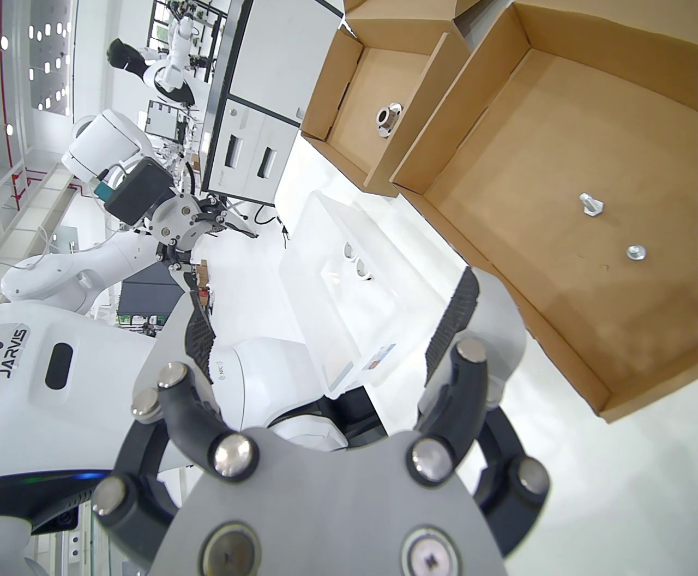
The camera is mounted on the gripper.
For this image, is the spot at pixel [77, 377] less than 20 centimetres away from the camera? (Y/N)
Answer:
N
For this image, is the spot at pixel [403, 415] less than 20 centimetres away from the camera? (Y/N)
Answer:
N
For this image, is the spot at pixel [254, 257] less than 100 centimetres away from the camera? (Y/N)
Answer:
N
